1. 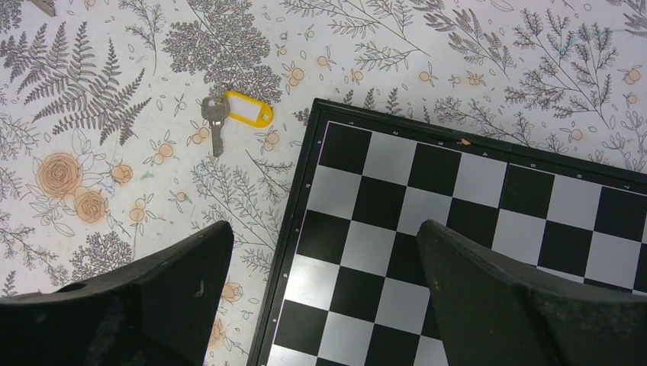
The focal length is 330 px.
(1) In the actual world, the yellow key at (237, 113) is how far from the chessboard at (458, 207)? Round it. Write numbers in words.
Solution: twenty centimetres
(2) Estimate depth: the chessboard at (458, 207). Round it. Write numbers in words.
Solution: twenty-five centimetres
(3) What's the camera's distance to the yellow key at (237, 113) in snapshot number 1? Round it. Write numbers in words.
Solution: twenty-eight centimetres
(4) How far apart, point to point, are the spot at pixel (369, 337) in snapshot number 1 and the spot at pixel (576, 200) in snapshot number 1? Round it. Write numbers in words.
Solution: nineteen centimetres
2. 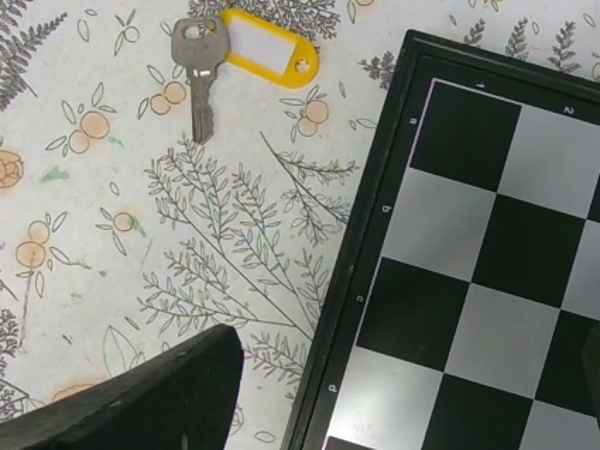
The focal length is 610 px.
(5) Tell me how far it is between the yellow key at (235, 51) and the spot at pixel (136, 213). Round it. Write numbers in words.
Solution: eight centimetres
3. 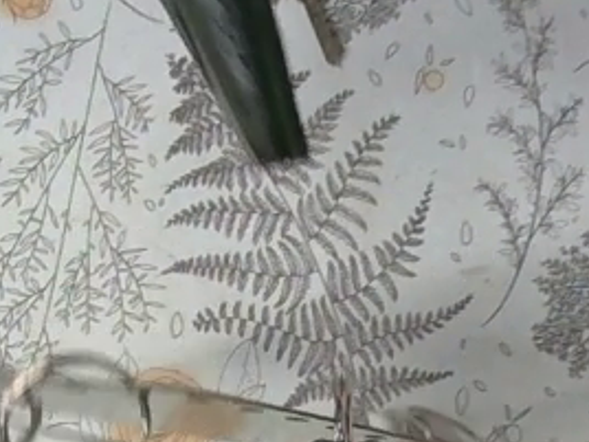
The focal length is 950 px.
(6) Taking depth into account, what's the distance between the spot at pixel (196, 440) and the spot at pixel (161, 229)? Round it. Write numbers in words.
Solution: eight centimetres
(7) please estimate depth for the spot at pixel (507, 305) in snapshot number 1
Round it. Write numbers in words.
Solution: eight centimetres
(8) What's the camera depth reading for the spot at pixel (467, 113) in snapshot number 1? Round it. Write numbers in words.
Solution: twenty-eight centimetres
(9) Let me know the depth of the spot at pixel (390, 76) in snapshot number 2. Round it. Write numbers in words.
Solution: twenty-six centimetres
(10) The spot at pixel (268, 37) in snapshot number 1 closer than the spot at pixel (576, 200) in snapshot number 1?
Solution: no
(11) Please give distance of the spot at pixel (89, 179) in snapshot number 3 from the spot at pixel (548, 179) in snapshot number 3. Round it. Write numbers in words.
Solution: seventeen centimetres
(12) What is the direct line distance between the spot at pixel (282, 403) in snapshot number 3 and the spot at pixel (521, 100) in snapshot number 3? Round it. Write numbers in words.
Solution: fourteen centimetres
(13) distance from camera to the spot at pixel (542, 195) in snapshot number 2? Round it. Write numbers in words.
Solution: twenty-two centimetres
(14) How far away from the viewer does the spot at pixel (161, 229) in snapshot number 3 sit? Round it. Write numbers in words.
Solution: thirty-six centimetres
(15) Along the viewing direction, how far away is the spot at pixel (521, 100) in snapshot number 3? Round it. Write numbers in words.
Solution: thirty-five centimetres
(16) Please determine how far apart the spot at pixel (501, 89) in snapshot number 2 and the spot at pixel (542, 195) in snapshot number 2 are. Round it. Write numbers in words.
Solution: four centimetres
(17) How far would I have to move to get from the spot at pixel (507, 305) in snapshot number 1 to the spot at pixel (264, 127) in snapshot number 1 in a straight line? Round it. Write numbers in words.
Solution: twenty-four centimetres
